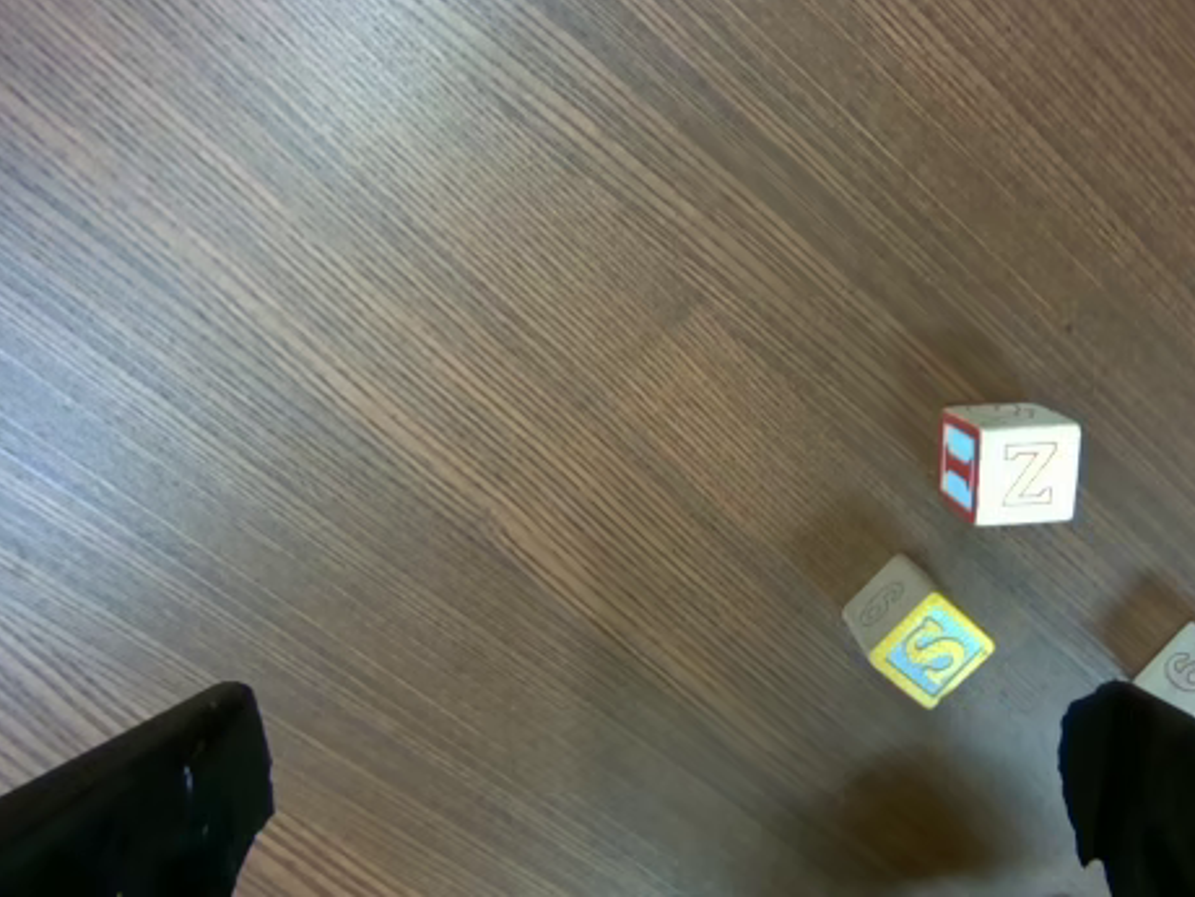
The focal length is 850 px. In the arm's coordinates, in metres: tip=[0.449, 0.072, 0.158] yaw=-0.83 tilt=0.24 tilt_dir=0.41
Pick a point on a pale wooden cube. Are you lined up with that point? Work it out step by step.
Pale wooden cube: pixel (1009, 464)
Going straight down, the gripper lands at: (635, 416)
Error right in the image ≈ 0.107 m
Error up in the image ≈ -0.008 m
Image right, in the arm's axes = (cos(yaw), sin(yaw)) = (cos(-0.83), sin(-0.83)) = (0.675, -0.738)
Image up, in the arm's axes = (-sin(yaw), cos(yaw)) = (0.738, 0.675)
Move = error right × image right + error up × image up = 0.107 × (0.675, -0.738) + (-0.008) × (0.738, 0.675) = (0.066, -0.084) m
Goal = tip + move = (0.449, 0.072) + (0.066, -0.084) = (0.515, -0.012) m
Length of the move = √(0.066² + (-0.084)²) = 0.107 m
Lined up (within 0.02 m)? 0.107 ≥ 0.02, so no
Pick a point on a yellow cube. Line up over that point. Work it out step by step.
Yellow cube: pixel (923, 640)
Going straight down, the gripper lands at: (635, 416)
Error right in the image ≈ 0.086 m
Error up in the image ≈ -0.063 m
Image right, in the arm's axes = (cos(yaw), sin(yaw)) = (cos(-0.83), sin(-0.83)) = (0.675, -0.738)
Image up, in the arm's axes = (-sin(yaw), cos(yaw)) = (0.738, 0.675)
Move = error right × image right + error up × image up = 0.086 × (0.675, -0.738) + (-0.063) × (0.738, 0.675) = (0.012, -0.106) m
Goal = tip + move = (0.449, 0.072) + (0.012, -0.106) = (0.461, -0.034) m
Length of the move = √(0.012² + (-0.106)²) = 0.107 m
Lined up already (within 0.02 m)? 0.107 ≥ 0.02, so no
